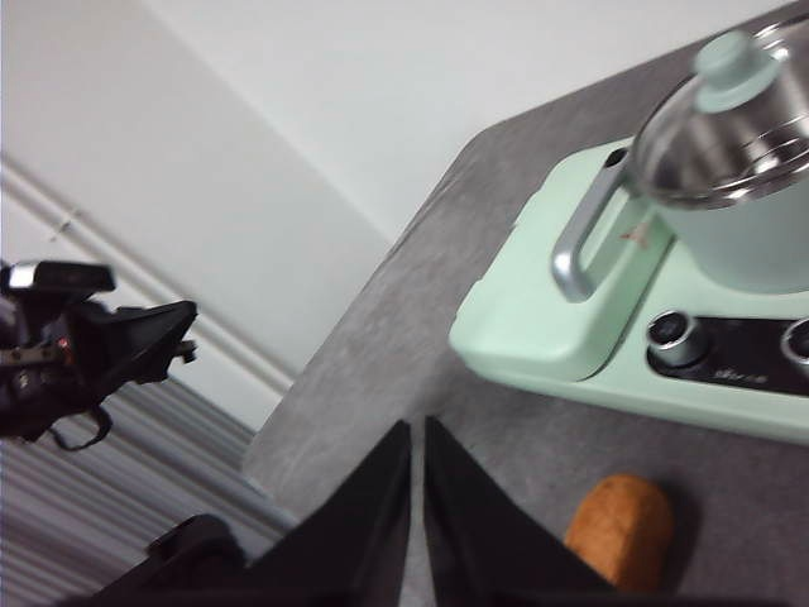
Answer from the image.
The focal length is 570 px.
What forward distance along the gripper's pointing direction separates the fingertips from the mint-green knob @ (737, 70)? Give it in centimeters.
24.2 cm forward.
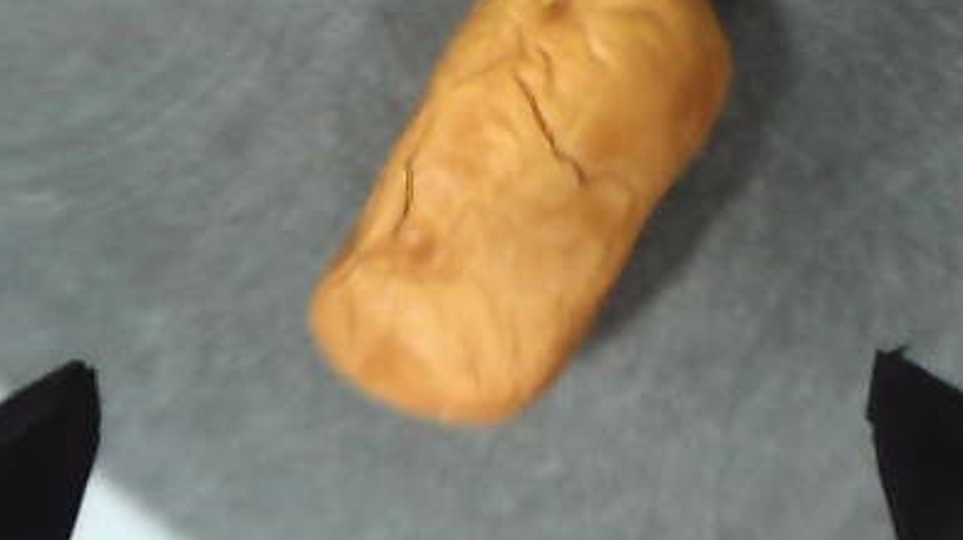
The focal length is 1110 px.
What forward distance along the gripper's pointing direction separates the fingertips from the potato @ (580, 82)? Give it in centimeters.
6.7 cm forward.
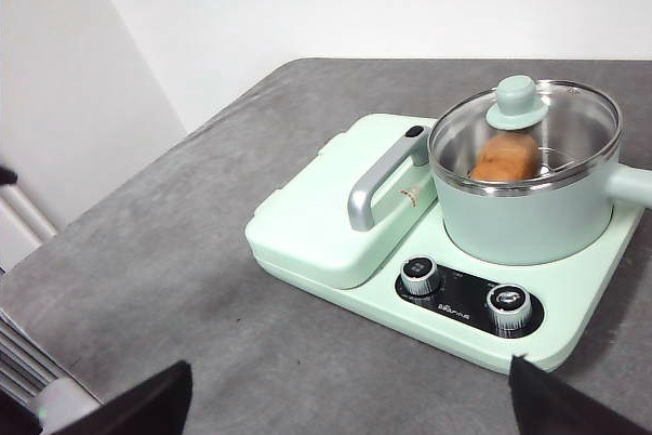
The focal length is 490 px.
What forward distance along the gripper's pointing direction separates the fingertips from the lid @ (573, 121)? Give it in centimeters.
33.5 cm forward.
